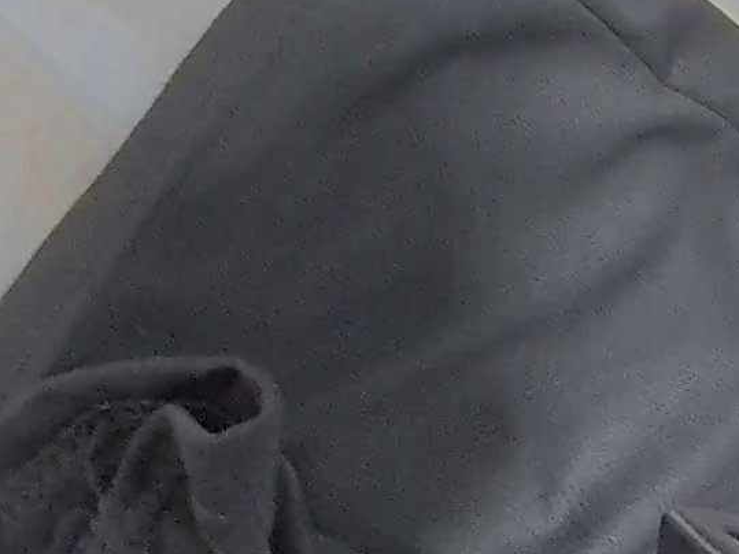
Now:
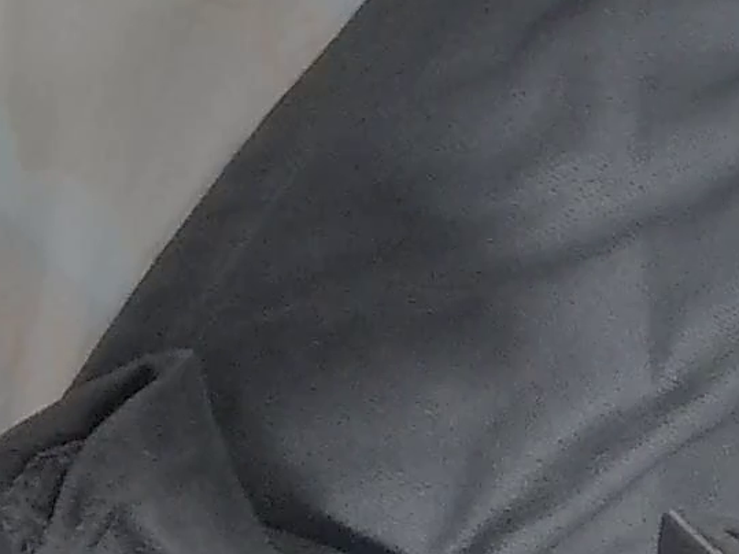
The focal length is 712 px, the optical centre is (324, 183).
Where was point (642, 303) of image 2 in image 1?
[520, 430]
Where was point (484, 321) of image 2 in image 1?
[317, 470]
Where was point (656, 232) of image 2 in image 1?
[525, 345]
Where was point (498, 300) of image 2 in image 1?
[332, 445]
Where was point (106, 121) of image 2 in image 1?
out of view
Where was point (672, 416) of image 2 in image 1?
out of view
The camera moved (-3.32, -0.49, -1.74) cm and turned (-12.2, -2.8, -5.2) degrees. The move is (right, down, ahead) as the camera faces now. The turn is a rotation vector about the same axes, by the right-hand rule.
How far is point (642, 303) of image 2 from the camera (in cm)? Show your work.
In image 1: (520, 430)
Lens distortion: too large to triangulate
Depth by eye ≈ 16.3 cm
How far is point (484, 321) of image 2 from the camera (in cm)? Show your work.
In image 1: (317, 470)
Lens distortion: too large to triangulate
Depth by eye ≈ 15.1 cm
